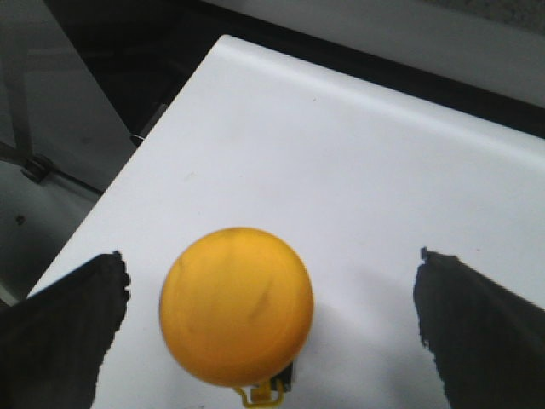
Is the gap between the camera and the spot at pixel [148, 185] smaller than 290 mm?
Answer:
Yes
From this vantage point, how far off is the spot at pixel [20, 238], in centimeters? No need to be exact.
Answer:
It's roughly 100 cm from the lens.
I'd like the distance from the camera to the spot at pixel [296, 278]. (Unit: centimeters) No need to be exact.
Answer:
That's 10 cm.
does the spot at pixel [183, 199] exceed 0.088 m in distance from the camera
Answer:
Yes
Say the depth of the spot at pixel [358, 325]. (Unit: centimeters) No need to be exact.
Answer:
The depth is 17 cm.
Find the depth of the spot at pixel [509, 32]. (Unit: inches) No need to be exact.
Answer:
6 in or so.
